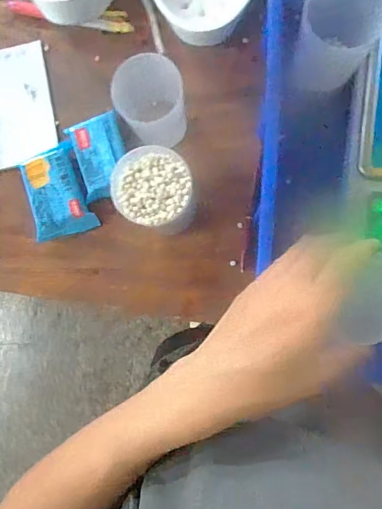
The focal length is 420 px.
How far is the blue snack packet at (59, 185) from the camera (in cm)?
42.4
